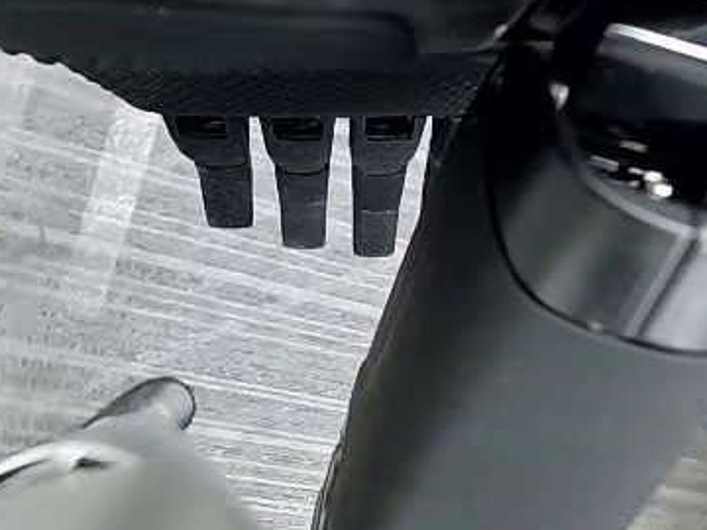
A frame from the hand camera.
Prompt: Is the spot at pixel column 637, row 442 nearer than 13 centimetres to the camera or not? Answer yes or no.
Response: yes

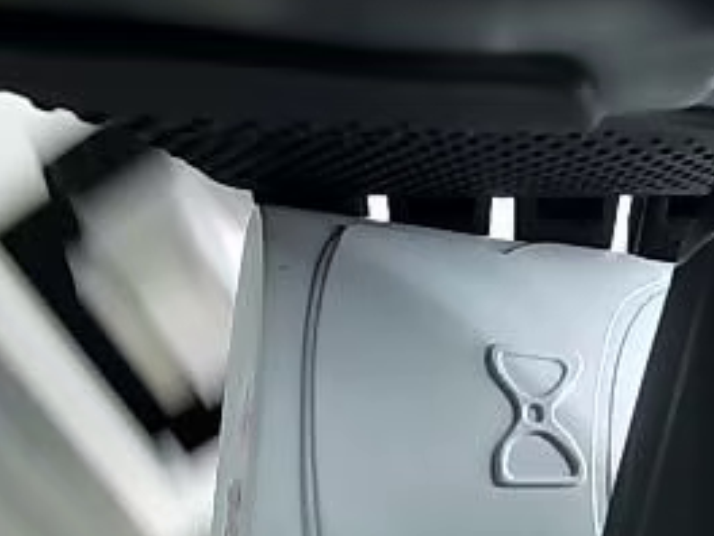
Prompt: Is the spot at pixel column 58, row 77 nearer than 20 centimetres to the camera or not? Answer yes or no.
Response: yes

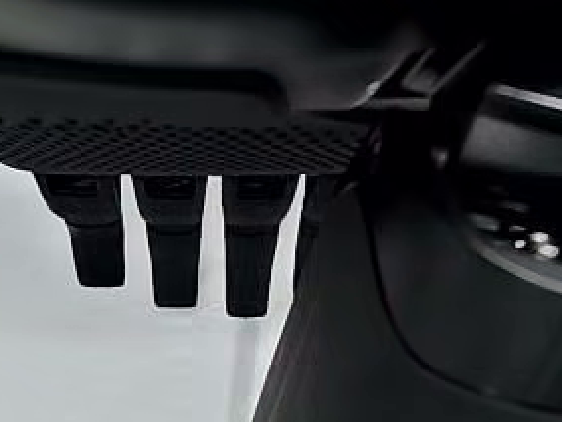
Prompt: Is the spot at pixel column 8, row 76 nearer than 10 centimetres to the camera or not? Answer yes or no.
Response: yes

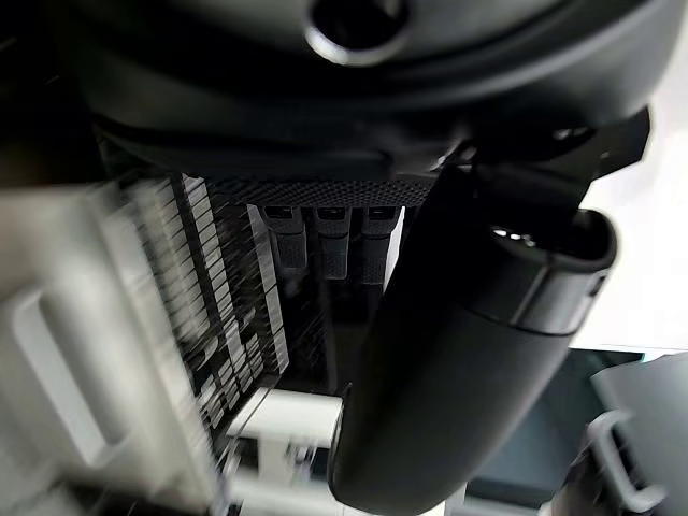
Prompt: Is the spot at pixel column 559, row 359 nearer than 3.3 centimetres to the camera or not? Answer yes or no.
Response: no

